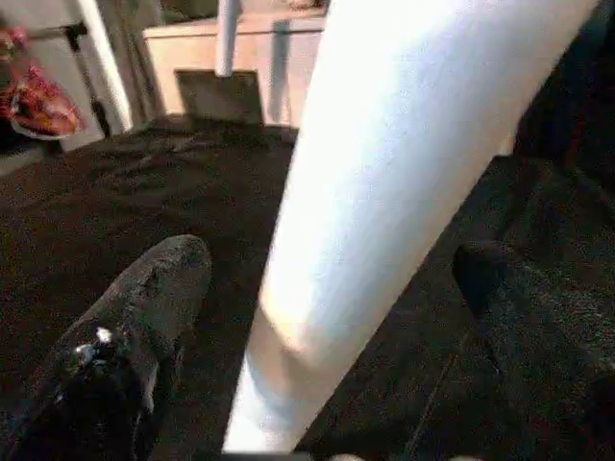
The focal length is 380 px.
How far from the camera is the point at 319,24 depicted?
55.7 centimetres

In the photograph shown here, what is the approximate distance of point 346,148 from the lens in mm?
66

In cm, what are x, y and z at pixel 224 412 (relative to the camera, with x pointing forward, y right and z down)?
(23.7, -5.2, 11.2)

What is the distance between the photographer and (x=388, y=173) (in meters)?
0.066

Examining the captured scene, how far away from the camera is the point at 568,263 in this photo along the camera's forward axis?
0.330m

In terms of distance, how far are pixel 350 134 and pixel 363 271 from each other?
28 mm

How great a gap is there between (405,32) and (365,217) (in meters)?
0.031

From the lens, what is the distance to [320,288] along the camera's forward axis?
82mm

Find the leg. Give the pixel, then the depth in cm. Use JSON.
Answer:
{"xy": [384, 192], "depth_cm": 6.8}

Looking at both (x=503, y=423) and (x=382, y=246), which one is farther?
(x=503, y=423)

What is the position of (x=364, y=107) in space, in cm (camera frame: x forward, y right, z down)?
(6.2, 0.9, -2.1)

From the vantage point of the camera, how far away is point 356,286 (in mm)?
80

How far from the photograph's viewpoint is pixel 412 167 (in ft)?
0.214

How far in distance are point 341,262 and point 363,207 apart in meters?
0.013

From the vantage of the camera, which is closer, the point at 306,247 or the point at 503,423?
the point at 306,247

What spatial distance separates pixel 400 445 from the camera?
0.695ft
